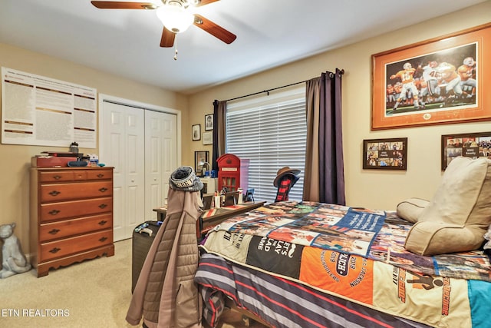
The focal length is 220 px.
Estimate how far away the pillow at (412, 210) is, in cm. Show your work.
Endpoints: (396, 205), (427, 205)
Physical span ≈ 25.1 cm
Span in pixels = 427 − 396 = 31 px
Depth = focal length × physical span / span in pixels = 220 × 25.1 / 31 = 178.1 cm
